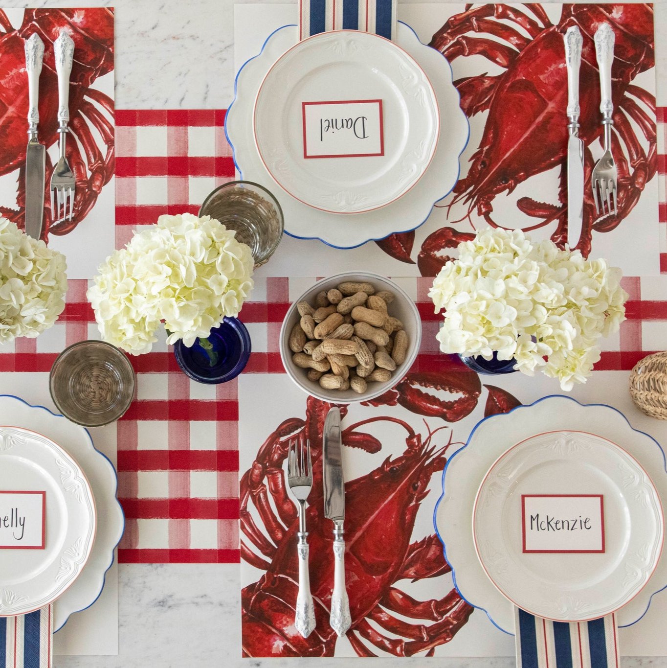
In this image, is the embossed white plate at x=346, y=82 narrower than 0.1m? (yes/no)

no

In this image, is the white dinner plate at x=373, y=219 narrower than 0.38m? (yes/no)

yes

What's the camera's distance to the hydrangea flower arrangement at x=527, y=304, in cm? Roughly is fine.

74cm

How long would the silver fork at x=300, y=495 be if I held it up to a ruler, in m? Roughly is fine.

0.22m

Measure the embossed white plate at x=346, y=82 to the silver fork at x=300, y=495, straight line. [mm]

455mm

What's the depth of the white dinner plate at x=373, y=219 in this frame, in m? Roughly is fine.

0.92m

